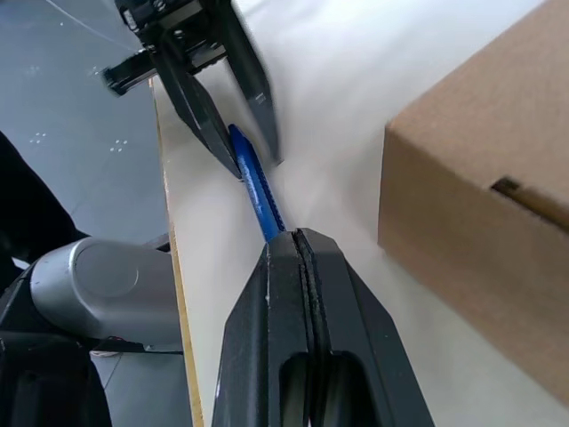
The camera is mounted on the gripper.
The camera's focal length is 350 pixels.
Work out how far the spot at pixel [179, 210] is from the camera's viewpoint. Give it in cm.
roughly 15.4 cm

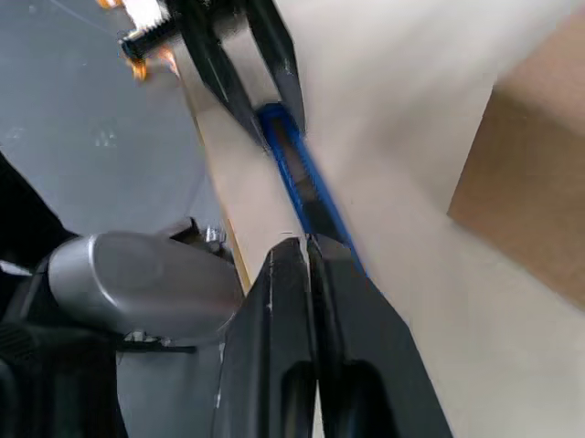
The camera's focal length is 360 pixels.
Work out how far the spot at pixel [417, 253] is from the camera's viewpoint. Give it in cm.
roughly 12.8 cm

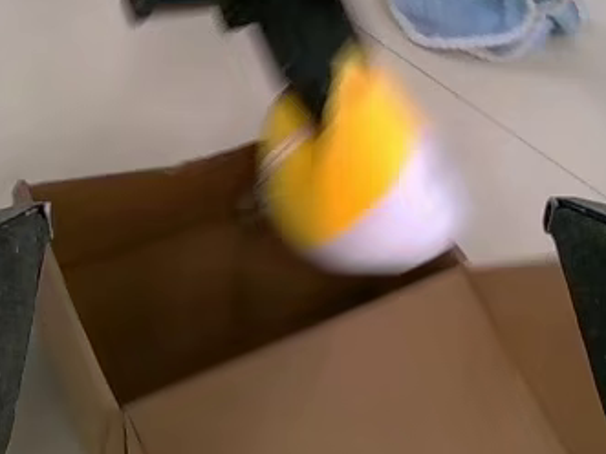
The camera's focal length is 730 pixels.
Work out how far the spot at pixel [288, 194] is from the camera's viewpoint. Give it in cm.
roughly 25.0 cm

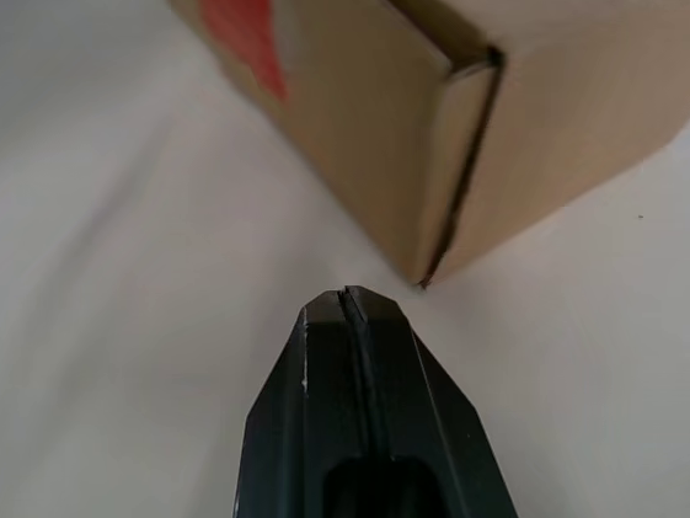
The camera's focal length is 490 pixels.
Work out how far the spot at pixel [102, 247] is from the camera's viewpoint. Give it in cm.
roughly 11.8 cm

